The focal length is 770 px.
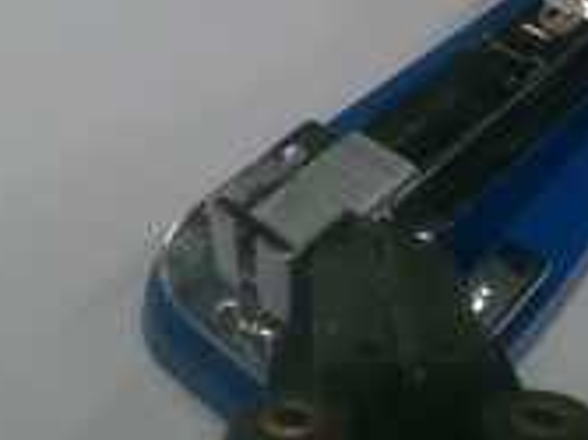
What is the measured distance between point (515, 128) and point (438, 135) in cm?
1.9

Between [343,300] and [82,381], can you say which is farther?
[82,381]

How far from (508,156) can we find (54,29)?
12.1 cm

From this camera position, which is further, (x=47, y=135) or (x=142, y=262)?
(x=47, y=135)

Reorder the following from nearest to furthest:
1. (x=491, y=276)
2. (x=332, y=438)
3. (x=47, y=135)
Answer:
(x=332, y=438) → (x=491, y=276) → (x=47, y=135)

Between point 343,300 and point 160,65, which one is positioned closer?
point 343,300

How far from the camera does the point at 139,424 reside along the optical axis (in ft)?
0.404

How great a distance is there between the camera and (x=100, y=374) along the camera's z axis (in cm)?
12.9

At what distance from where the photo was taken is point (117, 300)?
0.139m

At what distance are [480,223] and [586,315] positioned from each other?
0.094ft

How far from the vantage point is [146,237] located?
0.149 meters

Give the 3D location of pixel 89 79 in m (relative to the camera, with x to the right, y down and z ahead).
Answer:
(-0.048, -0.033, 0.180)

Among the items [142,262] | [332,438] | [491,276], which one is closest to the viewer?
[332,438]

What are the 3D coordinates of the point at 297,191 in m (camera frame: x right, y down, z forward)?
(0.000, -0.003, 0.093)

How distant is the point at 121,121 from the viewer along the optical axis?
6.73 inches

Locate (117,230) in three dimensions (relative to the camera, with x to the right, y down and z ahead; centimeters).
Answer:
(-3.4, 0.2, 15.0)

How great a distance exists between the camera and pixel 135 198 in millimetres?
156

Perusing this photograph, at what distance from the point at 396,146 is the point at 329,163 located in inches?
0.74

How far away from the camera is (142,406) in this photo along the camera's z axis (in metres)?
0.125

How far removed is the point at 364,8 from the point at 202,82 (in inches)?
1.93

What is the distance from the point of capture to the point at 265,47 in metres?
0.188

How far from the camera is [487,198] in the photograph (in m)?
0.127
